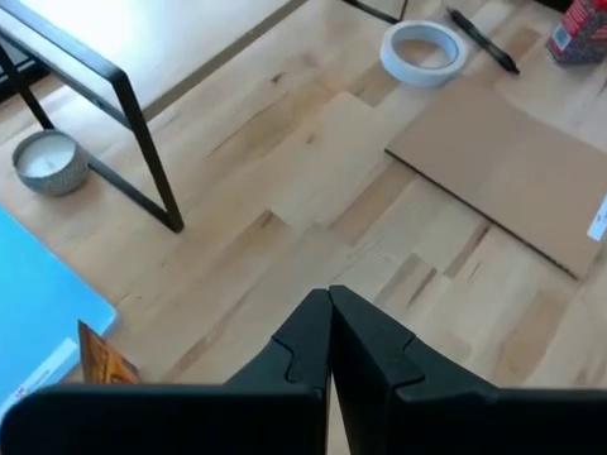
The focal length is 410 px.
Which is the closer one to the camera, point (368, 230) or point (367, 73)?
point (368, 230)

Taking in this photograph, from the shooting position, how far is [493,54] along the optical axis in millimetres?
522

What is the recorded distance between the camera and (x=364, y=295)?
360 millimetres

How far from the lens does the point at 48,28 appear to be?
0.808 ft

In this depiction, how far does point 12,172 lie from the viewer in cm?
39.9

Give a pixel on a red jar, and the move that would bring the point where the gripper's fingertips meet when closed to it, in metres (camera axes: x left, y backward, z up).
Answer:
(593, 25), offset (-0.324, -0.368, 0.249)

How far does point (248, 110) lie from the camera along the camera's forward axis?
17.97 inches

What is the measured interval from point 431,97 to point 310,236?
0.772 feet

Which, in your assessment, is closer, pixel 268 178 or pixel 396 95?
pixel 268 178

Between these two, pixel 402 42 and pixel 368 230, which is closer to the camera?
pixel 368 230

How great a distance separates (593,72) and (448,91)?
19.5cm

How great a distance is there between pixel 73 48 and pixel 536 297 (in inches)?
15.92

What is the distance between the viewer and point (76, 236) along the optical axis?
14.55 inches

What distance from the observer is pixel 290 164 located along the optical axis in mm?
424

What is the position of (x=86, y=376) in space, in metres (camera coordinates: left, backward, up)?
(0.113, -0.206, -0.077)

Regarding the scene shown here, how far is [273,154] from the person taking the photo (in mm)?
428

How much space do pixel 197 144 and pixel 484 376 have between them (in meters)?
0.344

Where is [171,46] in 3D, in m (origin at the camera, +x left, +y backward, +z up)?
(0.093, -0.285, 0.128)
